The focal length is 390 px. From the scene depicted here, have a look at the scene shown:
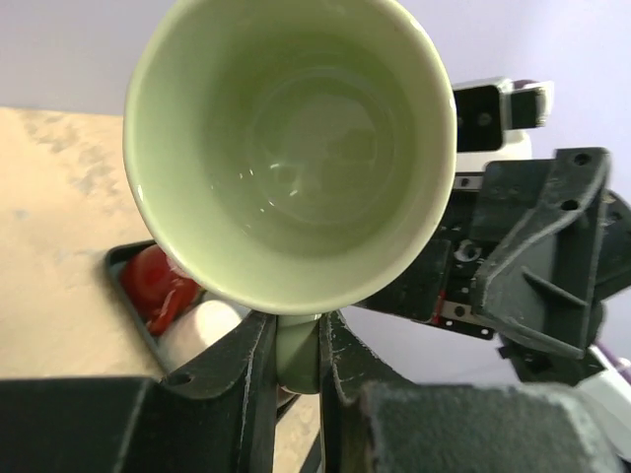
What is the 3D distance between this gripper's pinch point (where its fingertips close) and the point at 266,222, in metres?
0.04

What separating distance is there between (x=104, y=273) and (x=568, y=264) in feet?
1.79

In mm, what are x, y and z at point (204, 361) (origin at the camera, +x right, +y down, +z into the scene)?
(-25, 26, 83)

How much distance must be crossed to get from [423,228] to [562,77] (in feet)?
2.14

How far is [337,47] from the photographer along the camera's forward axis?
126 mm

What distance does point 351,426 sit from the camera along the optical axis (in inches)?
1.78

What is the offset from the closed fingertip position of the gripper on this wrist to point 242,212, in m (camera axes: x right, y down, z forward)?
(-0.023, -0.035, 0.001)

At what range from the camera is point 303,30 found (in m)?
0.12

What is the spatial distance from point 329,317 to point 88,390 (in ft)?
0.28

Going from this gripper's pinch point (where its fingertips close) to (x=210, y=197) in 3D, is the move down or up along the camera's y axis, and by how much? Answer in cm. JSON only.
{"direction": "up", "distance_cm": 4.0}

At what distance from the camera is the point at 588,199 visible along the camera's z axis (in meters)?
0.17

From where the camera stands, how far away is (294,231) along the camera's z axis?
0.512 feet

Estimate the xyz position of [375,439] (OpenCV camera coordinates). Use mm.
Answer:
(4, 17, 32)

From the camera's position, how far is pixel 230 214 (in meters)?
0.14

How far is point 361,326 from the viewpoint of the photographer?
802 mm

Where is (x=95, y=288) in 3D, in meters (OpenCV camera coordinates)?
(-0.300, 0.064, 0.504)

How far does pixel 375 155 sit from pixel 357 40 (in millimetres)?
47

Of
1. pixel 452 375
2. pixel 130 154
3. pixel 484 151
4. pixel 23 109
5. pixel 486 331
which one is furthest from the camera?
pixel 452 375

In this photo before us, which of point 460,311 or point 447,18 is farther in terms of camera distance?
point 447,18

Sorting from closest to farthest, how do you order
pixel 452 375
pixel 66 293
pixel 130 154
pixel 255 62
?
pixel 130 154, pixel 255 62, pixel 66 293, pixel 452 375

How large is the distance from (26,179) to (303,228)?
0.54m

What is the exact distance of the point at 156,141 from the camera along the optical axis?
0.11 metres

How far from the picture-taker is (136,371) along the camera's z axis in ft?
1.58

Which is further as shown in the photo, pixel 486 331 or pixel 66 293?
pixel 66 293

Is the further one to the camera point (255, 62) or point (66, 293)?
point (66, 293)

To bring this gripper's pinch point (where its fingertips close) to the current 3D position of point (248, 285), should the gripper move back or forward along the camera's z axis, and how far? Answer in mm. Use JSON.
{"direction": "back", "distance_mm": 35}
